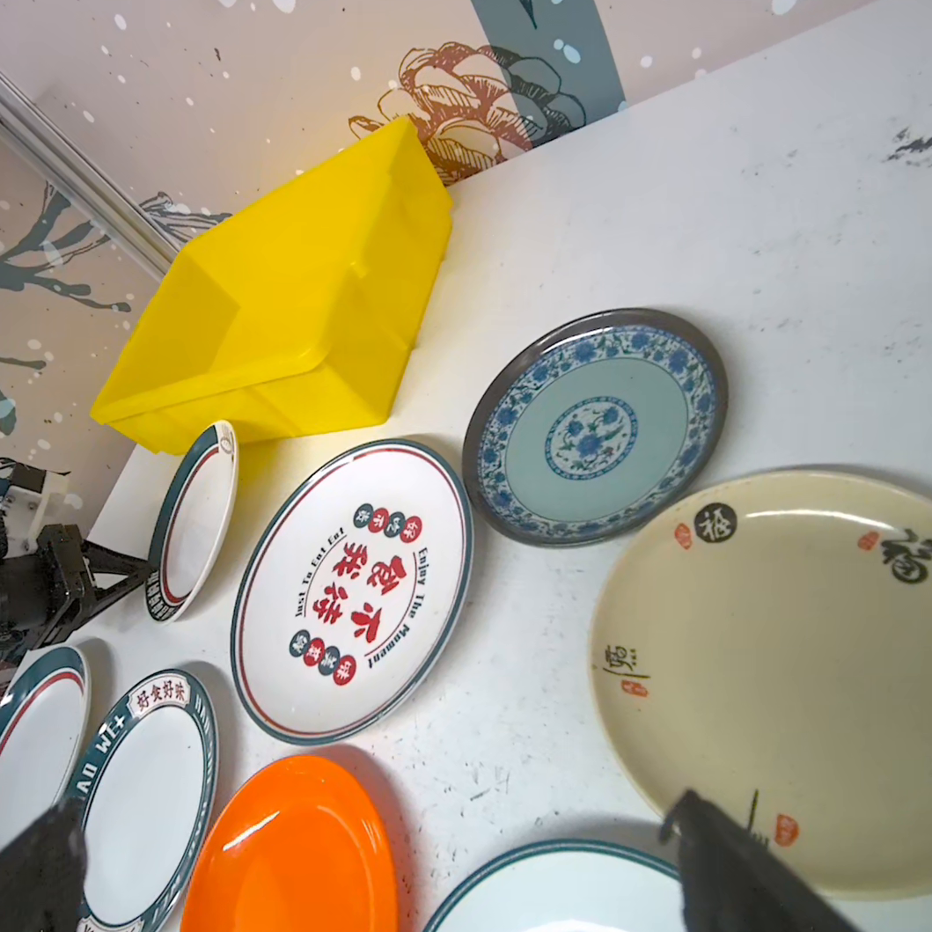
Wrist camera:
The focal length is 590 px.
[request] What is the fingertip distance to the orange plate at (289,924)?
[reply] roughly 11.1 in
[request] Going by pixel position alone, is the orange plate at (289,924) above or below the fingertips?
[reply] below
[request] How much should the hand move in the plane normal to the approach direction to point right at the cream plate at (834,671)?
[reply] right: 7.0 in; down: 2.9 in
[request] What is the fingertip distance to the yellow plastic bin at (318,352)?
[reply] roughly 14.1 in
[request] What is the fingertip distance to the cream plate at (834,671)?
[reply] roughly 8.7 in
